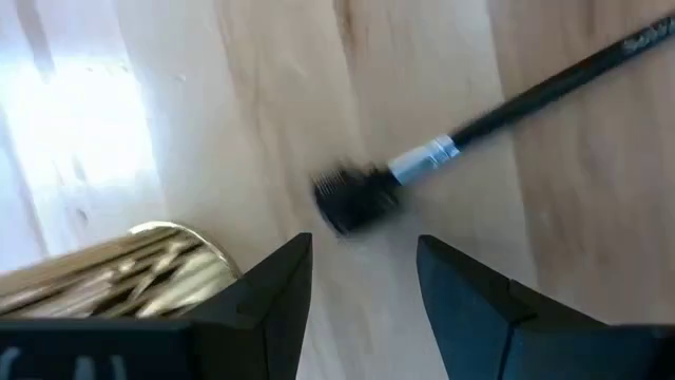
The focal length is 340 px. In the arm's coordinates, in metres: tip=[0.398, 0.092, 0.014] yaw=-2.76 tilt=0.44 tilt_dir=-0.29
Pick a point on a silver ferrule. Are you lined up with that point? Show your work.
Silver ferrule: pixel (423, 159)
Spot straight below the gripper: (374, 251)
Offset right in the image ≈ 0.015 m
Offset up in the image ≈ 0.030 m
Image right, in the arm's axes = (cos(yaw), sin(yaw)) = (cos(-2.76), sin(-2.76)) = (-0.928, -0.372)
Image up, in the arm's axes = (-sin(yaw), cos(yaw)) = (0.372, -0.928)
Move = offset right * image right + offset up * image up = 0.015 * (-0.928, -0.372) + 0.030 * (0.372, -0.928) = (-0.003, -0.033) m
New position = tip + move = (0.398, 0.092) + (-0.003, -0.033) = (0.395, 0.059) m
Distance to move = sqrt((-0.003)^2 + (-0.033)^2) = 0.033 m
Lined up (within 0.02 m)? 0.033 >= 0.02, so no
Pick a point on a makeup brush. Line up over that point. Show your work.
Makeup brush: pixel (354, 190)
Spot straight below the gripper: (374, 251)
Offset right in the image ≈ -0.006 m
Offset up in the image ≈ 0.021 m
Image right, in the arm's axes = (cos(yaw), sin(yaw)) = (cos(-2.76), sin(-2.76)) = (-0.928, -0.372)
Image up, in the arm's axes = (-sin(yaw), cos(yaw)) = (0.372, -0.928)
Move = offset right * image right + offset up * image up = -0.006 * (-0.928, -0.372) + 0.021 * (0.372, -0.928) = (0.013, -0.017) m
New position = tip + move = (0.398, 0.092) + (0.013, -0.017) = (0.411, 0.075) m
Distance to move = sqrt(0.013^2 + (-0.017)^2) = 0.021 m
Lined up to begin with (within 0.02 m)? 0.021 >= 0.02, so no
